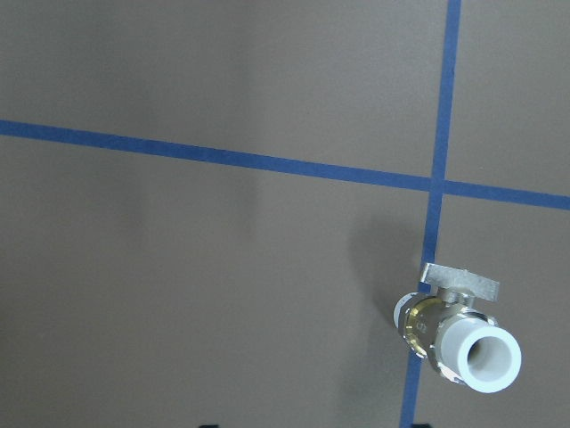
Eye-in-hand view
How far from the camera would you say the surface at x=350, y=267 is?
11.6 in, roughly.
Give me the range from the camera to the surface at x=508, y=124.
Around 11.8 in.
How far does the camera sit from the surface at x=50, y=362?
I'd say 11.0 in.
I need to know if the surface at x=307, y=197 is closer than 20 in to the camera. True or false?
True.
